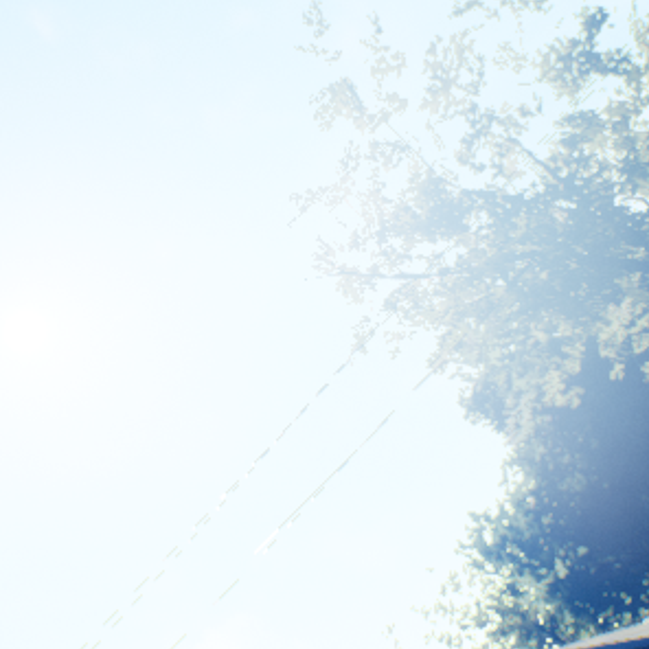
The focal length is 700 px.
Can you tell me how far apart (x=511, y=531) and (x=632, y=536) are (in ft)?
20.3

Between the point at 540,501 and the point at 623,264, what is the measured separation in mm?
25350

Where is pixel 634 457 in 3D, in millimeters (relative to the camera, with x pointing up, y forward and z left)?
(-6976, 40313, -16854)

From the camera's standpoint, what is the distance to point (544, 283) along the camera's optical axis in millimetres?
20168

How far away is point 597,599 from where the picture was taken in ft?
149

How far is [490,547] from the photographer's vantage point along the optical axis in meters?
43.1

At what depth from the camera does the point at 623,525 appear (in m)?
37.5

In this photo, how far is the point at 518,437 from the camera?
3962 centimetres

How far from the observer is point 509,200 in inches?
744

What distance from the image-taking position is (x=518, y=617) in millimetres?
68454

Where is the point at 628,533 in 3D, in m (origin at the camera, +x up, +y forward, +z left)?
(-10.23, 37.29, -15.11)

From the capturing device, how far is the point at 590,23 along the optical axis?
1511cm

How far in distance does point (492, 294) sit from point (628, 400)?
2141 centimetres

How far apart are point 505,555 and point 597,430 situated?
360 inches

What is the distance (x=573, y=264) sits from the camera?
63.1 feet

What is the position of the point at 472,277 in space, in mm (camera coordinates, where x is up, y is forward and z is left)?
(1408, 19594, -4045)
